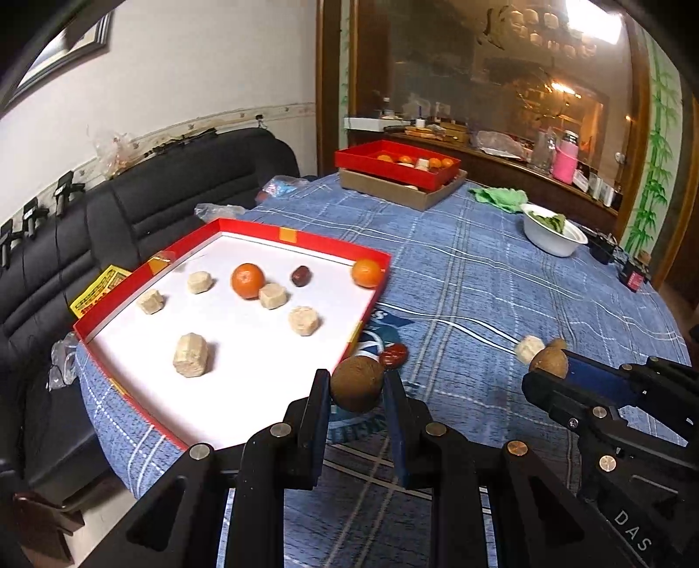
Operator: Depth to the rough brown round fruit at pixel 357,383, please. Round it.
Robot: The depth is 11 centimetres.
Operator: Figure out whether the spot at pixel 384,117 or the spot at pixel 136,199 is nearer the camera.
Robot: That's the spot at pixel 136,199.
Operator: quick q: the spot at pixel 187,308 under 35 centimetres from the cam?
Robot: Yep.
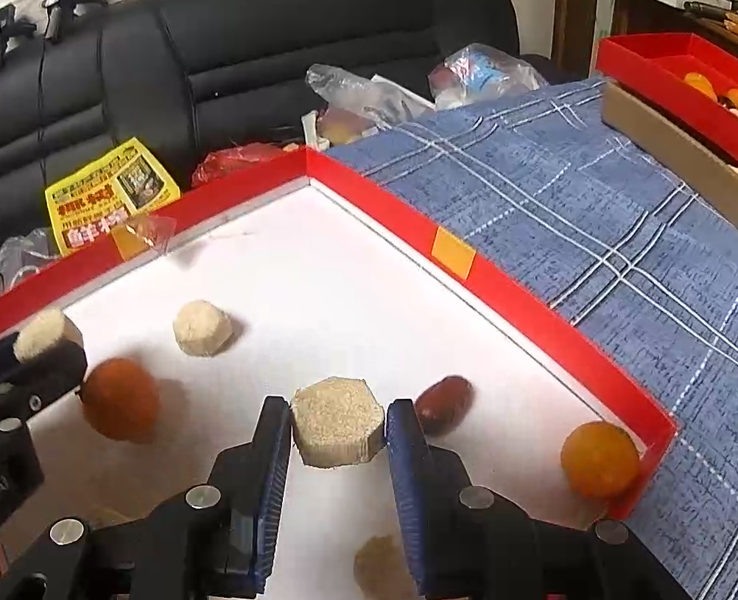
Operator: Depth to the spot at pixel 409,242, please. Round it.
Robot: The depth is 25 centimetres.
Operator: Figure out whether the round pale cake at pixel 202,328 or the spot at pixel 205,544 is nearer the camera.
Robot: That's the spot at pixel 205,544.
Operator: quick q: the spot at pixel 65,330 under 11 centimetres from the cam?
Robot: Nope.
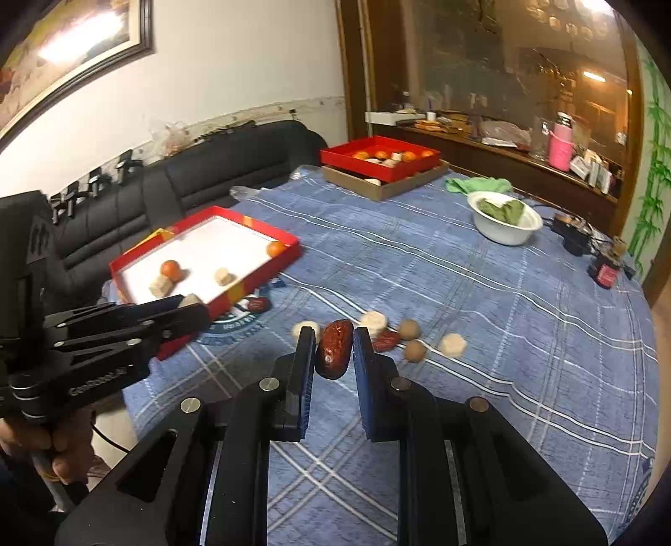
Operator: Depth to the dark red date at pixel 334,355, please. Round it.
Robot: The depth is 11 centimetres.
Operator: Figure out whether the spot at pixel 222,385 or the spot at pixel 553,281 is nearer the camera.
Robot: That's the spot at pixel 222,385.
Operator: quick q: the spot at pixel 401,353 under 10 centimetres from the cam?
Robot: Nope.
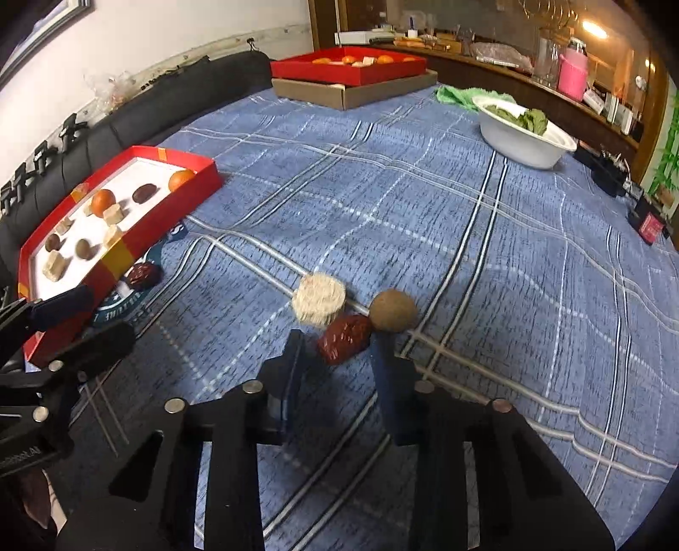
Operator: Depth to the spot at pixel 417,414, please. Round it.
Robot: The depth is 7 centimetres.
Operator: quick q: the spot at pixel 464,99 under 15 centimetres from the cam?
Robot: Nope.
